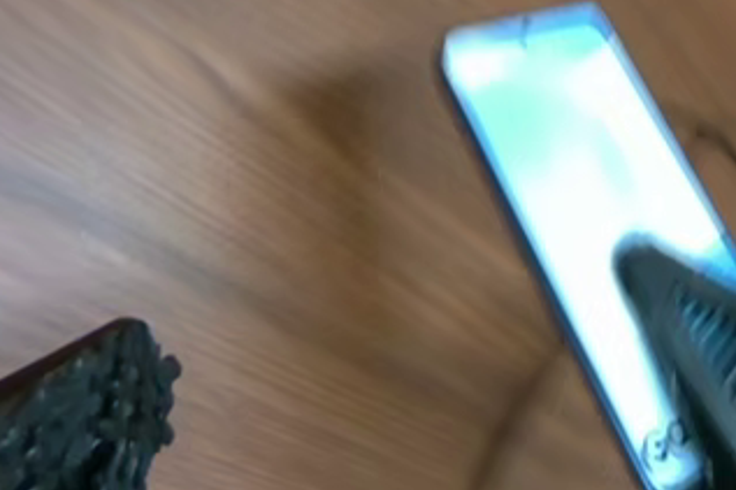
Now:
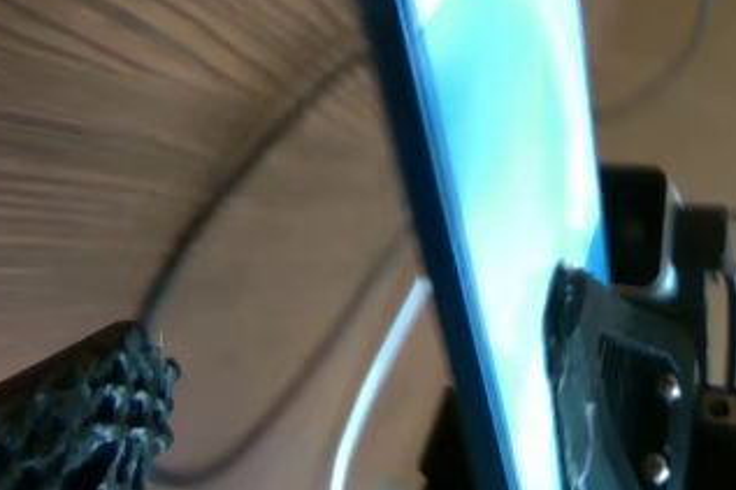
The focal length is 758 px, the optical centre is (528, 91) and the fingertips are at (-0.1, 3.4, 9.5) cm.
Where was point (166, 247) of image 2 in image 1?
[468, 486]
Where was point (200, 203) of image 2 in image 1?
[486, 449]
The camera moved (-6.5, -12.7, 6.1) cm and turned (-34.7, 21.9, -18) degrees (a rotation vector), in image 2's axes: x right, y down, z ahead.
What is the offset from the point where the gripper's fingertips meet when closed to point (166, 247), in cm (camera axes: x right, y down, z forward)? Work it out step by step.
Match in image 1: (468, 486)
Lens distortion: small
With the camera's turn undone = (468, 486) rotated by (34.7, -21.9, 18) degrees = (118, -72)
Parallax in y = -72 - 247 = -319 px
Pixels from centre = -72 - 91 = -163 px
Depth = (focal length * move down - pixels from centre * move ahead) / parallax = (758 * (-12.7) - (-163) * 6.1) / (-319) = (-9626.6 - (-994.3)) / (-319) = -8632.3 / (-319) = 27.1 cm
Right of the camera ~ -13.1 cm
Down from the camera ~ 5.6 cm
Offset = (right, down, depth) - fingertips = (-13.1, 5.6, 27.1) - (-0.1, 3.4, 9.5) = (-13.0, 2.2, 17.6) cm
Between the fingers? no
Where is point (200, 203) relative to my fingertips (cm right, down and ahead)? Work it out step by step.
Match in image 1: (486, 449)
Lens distortion: small
With the camera's turn undone = (486, 449) rotated by (34.7, -21.9, 18) degrees = (143, -101)
Parallax in y = -101 - 203 = -304 px
Pixels from centre = -101 - 91 = -192 px
Depth = (focal length * move down - pixels from centre * move ahead) / parallax = (758 * (-12.7) - (-192) * 6.1) / (-304) = (-9626.6 - (-1171.2)) / (-304) = -8455.4 / (-304) = 27.8 cm
Right of the camera = (x - centre x) * depth / focal length = (200 - 528) * 27.8 / 758 = -12.0 cm
Down from the camera = (y - centre y) * depth / focal length = (203 - 91) * 27.8 / 758 = 4.1 cm
Offset = (right, down, depth) - fingertips = (-12.0, 4.1, 27.8) - (-0.1, 3.4, 9.5) = (-11.9, 0.7, 18.3) cm
Between the fingers? no
